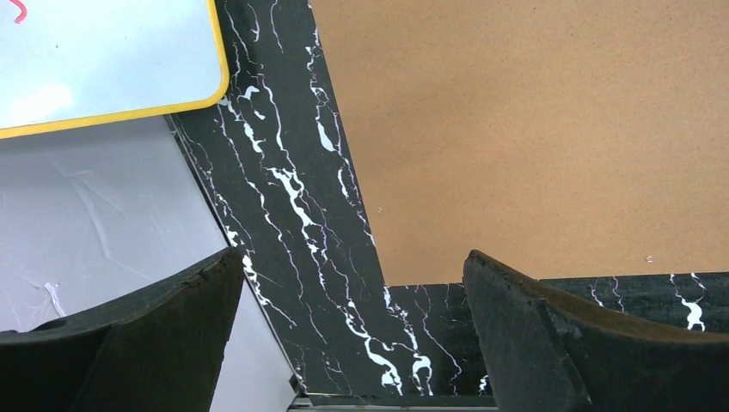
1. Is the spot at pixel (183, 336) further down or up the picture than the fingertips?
down
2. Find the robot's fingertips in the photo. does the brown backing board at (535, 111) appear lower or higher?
higher
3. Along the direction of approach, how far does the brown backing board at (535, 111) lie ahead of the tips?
roughly 5.1 in
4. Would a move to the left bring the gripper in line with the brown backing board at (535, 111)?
nope
